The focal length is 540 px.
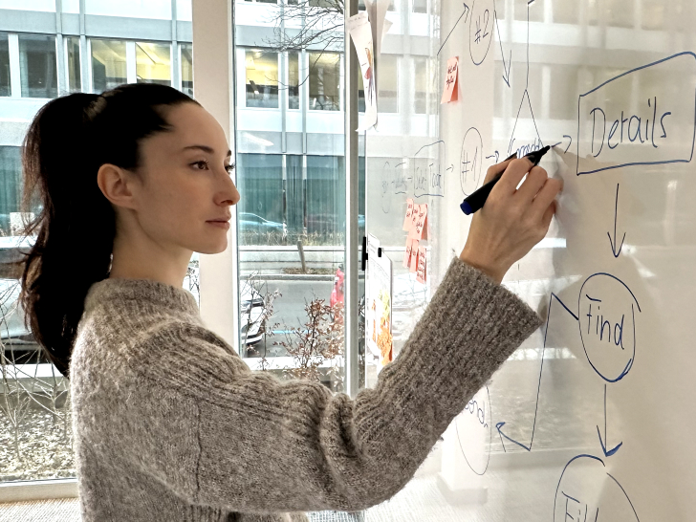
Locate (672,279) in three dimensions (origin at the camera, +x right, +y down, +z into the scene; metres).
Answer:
(0.27, 0.02, 0.45)

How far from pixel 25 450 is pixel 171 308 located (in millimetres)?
2178

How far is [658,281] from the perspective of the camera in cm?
47

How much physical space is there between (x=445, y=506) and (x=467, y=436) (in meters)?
0.18

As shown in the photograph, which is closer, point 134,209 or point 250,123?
point 134,209

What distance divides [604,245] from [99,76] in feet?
7.54

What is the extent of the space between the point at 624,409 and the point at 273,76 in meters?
2.17

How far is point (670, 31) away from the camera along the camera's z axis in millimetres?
442

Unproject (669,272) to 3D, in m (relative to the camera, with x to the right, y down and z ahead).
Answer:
(0.27, 0.01, 0.45)

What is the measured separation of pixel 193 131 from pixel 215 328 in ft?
5.07

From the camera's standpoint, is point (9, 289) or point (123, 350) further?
point (9, 289)

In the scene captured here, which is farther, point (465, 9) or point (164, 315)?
point (465, 9)

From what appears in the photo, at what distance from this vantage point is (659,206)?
18.2 inches

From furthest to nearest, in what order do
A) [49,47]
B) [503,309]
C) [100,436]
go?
[49,47] > [100,436] > [503,309]

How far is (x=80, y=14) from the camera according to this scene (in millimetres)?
2217

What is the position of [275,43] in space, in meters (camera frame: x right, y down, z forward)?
(-0.31, -0.94, 2.36)

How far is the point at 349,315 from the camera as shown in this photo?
254 centimetres

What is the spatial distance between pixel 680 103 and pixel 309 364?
222cm

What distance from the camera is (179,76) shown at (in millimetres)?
2266

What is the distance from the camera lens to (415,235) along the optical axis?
4.04ft

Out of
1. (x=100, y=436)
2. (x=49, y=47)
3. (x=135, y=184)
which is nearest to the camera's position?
(x=100, y=436)

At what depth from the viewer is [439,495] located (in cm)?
105

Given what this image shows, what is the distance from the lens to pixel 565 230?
0.61 metres
